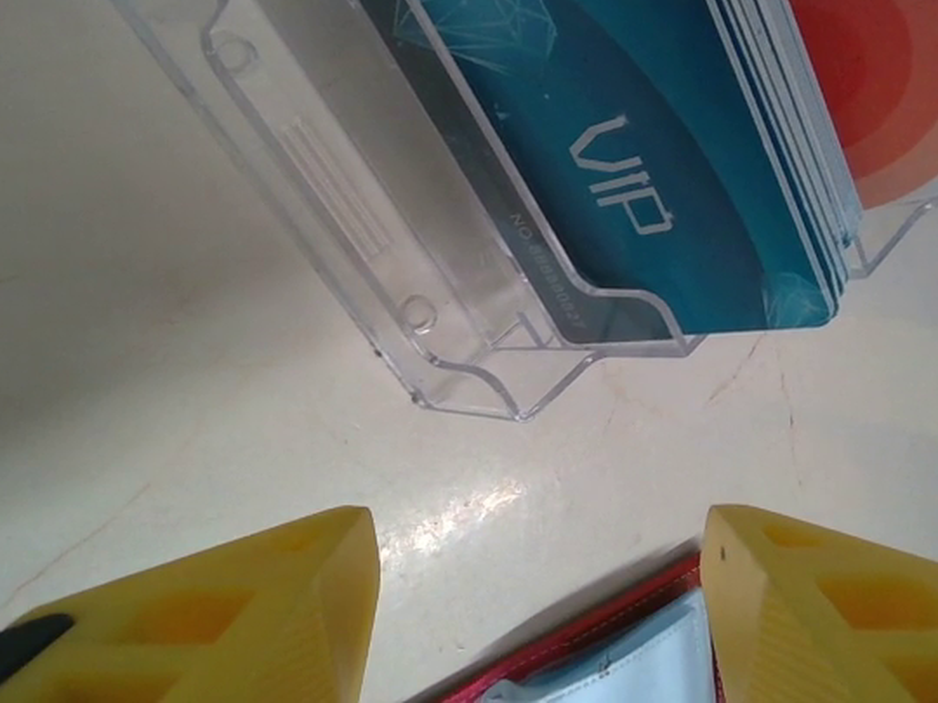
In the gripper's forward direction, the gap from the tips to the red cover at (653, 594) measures seven centimetres.
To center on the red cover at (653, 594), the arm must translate right.
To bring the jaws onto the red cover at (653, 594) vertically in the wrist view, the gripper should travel nine centimetres down.
